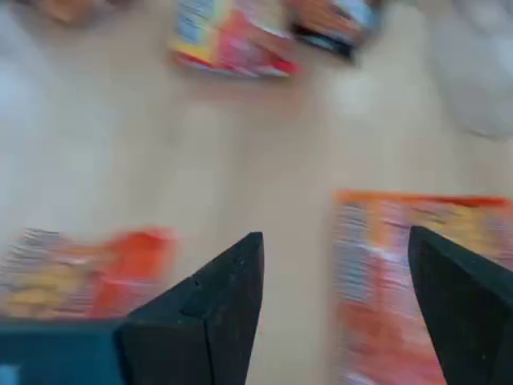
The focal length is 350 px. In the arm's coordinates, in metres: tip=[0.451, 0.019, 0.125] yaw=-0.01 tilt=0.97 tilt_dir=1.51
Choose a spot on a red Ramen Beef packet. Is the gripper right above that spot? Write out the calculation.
Red Ramen Beef packet: pixel (335, 22)
Spot straight below the gripper: (302, 339)
Error right in the picture ≈ 0.030 m
Error up in the picture ≈ 0.284 m
Picture right, in the arm's axes = (cos(yaw), sin(yaw)) = (cos(-0.01), sin(-0.01)) = (1.000, -0.010)
Picture up, in the arm's axes = (-sin(yaw), cos(yaw)) = (0.010, 1.000)
Move = error right × picture right + error up × picture up = 0.030 × (1.000, -0.010) + 0.284 × (0.010, 1.000) = (0.033, 0.284) m
Goal = tip + move = (0.451, 0.019) + (0.033, 0.284) = (0.484, 0.303) m
Length of the move = √(0.033² + 0.284²) = 0.286 m
Lined up (within 0.02 m)? 0.286 ≥ 0.02, so no
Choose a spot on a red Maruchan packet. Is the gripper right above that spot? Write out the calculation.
Red Maruchan packet: pixel (232, 39)
Spot straight below the gripper: (302, 339)
Error right in the picture ≈ -0.065 m
Error up in the picture ≈ 0.245 m
Picture right, in the arm's axes = (cos(yaw), sin(yaw)) = (cos(-0.01), sin(-0.01)) = (1.000, -0.010)
Picture up, in the arm's axes = (-sin(yaw), cos(yaw)) = (0.010, 1.000)
Move = error right × picture right + error up × picture up = -0.065 × (1.000, -0.010) + 0.245 × (0.010, 1.000) = (-0.063, 0.246) m
Goal = tip + move = (0.451, 0.019) + (-0.063, 0.246) = (0.388, 0.265) m
Length of the move = √((-0.063)² + 0.246²) = 0.254 m
Lined up (within 0.02 m)? 0.254 ≥ 0.02, so no
